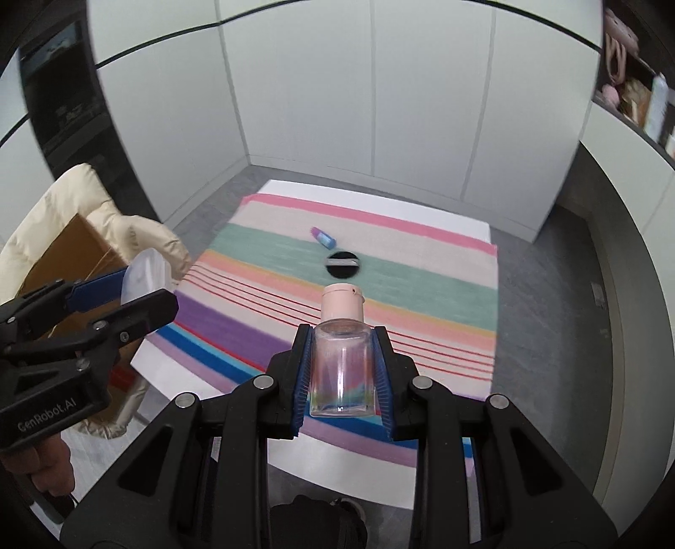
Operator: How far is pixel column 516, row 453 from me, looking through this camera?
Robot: about 4.2 cm
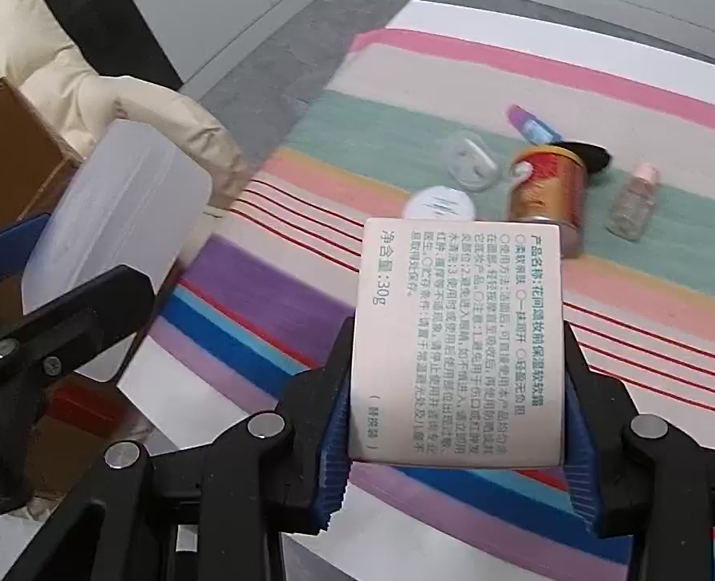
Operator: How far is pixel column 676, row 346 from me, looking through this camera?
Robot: about 28.0 cm
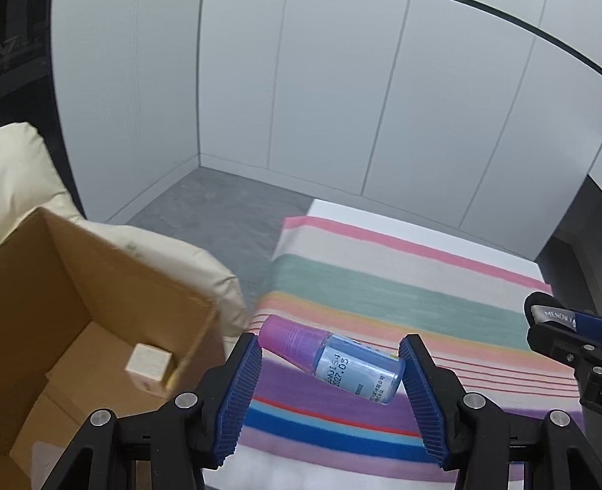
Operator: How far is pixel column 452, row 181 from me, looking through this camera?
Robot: about 114.6 cm
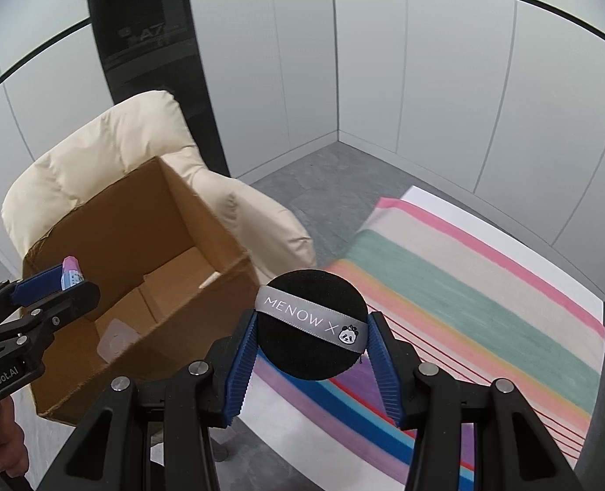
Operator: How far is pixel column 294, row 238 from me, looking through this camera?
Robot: about 40.8 cm
